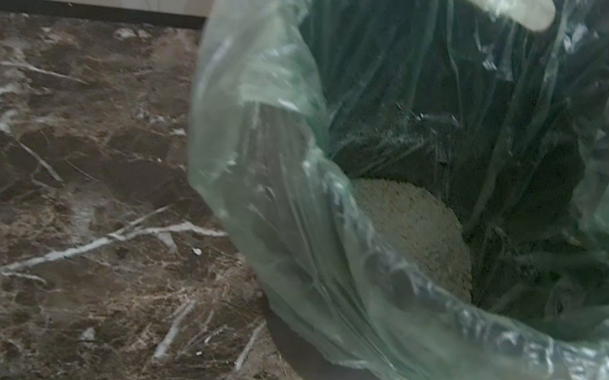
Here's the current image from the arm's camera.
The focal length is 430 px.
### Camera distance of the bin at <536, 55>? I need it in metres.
0.228 m

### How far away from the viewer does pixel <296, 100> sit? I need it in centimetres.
12.5 cm

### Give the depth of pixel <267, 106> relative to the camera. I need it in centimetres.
12.2 cm

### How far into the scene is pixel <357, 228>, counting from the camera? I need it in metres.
0.112 m

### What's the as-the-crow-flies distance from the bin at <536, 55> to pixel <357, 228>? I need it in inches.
7.4 in

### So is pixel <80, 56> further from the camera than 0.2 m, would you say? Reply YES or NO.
YES

